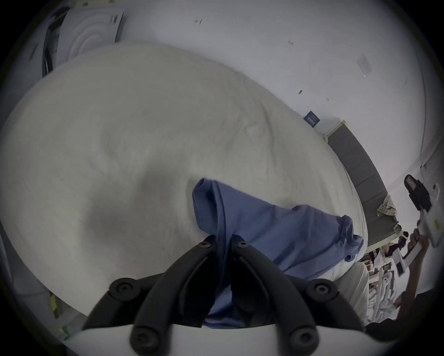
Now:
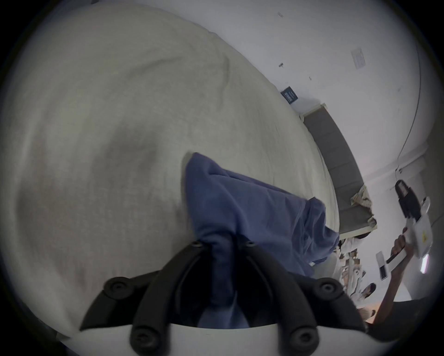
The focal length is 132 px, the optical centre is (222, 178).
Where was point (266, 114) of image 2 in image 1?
[300, 155]
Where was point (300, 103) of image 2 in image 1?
[322, 124]
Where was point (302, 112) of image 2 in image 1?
[325, 133]
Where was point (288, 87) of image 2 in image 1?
[310, 112]
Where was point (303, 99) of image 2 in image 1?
[324, 120]
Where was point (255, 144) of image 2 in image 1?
[298, 185]
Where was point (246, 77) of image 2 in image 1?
[280, 123]
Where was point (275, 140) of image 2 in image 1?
[308, 176]
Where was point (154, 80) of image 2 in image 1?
[242, 154]
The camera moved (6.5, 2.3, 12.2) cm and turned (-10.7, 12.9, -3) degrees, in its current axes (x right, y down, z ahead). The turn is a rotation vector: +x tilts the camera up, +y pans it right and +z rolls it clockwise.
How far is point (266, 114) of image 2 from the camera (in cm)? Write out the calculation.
Same point in image 1: (300, 155)
Lens distortion: too large to triangulate
Depth by eye ≈ 31.4 cm
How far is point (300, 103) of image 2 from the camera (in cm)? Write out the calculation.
Same point in image 1: (322, 124)
Lens distortion: too large to triangulate
Depth by eye ≈ 102.9 cm
